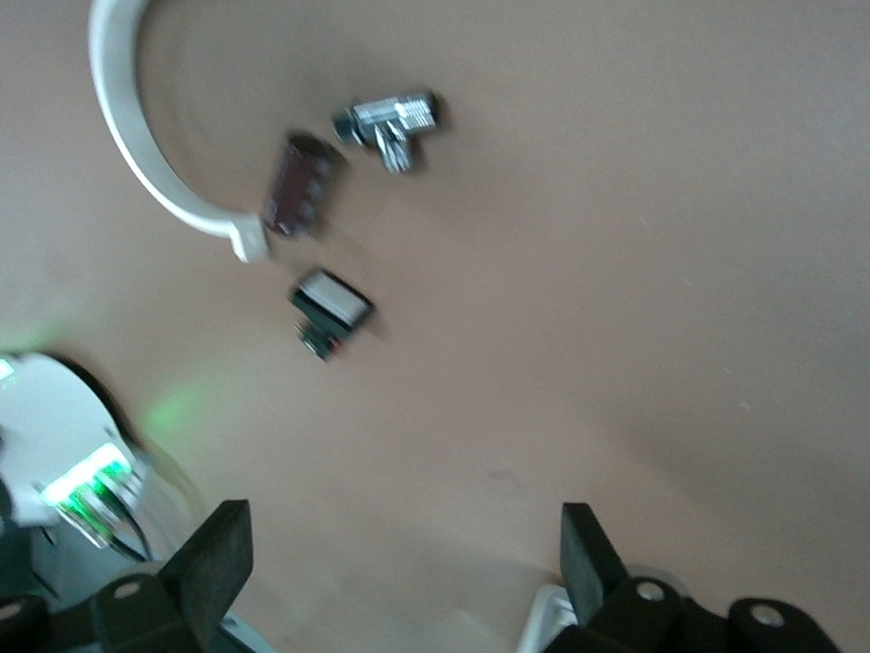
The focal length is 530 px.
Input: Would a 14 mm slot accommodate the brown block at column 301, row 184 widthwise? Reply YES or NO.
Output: NO.
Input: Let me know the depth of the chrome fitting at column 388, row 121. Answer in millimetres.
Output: I'd estimate 284 mm.
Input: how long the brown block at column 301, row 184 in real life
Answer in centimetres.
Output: Around 6.5 cm, longest side.
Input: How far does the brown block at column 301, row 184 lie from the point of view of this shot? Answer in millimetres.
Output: 322 mm, roughly.
